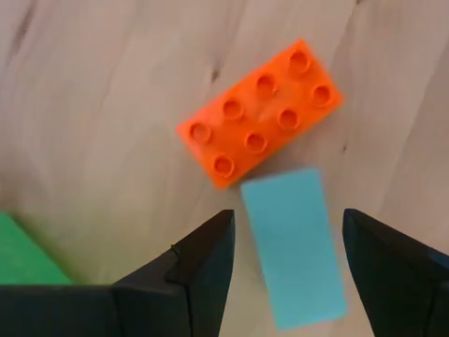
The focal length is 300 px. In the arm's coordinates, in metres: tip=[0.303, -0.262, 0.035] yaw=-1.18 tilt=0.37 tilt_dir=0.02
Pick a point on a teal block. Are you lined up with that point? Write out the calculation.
Teal block: pixel (292, 245)
Going straight down, the gripper lands at: (277, 217)
Gap right in the picture ≈ 0.007 m
Gap up in the picture ≈ -0.013 m
Picture right, in the arm's axes = (cos(yaw), sin(yaw)) = (cos(-1.18), sin(-1.18)) = (0.381, -0.925)
Picture up, in the arm's axes = (-sin(yaw), cos(yaw)) = (0.925, 0.381)
Move = gap right * picture right + gap up * picture up = 0.007 * (0.381, -0.925) + (-0.013) * (0.925, 0.381) = (-0.009, -0.011) m
Goal = tip + move = (0.303, -0.262) + (-0.009, -0.011) = (0.294, -0.273) m
Distance to move = sqrt((-0.009)^2 + (-0.011)^2) = 0.014 m
Lined up (within 0.02 m)? 0.014 < 0.02, so yes
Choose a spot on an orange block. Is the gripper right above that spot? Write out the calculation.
Orange block: pixel (261, 112)
Going straight down, the gripper lands at: (277, 217)
Gap right in the picture ≈ -0.007 m
Gap up in the picture ≈ 0.042 m
Picture right, in the arm's axes = (cos(yaw), sin(yaw)) = (cos(-1.18), sin(-1.18)) = (0.381, -0.925)
Picture up, in the arm's axes = (-sin(yaw), cos(yaw)) = (0.925, 0.381)
Move = gap right * picture right + gap up * picture up = -0.007 * (0.381, -0.925) + 0.042 * (0.925, 0.381) = (0.036, 0.022) m
Goal = tip + move = (0.303, -0.262) + (0.036, 0.022) = (0.339, -0.240) m
Distance to move = sqrt(0.036^2 + 0.022^2) = 0.042 m
Lined up (within 0.02 m)? 0.042 >= 0.02, so no
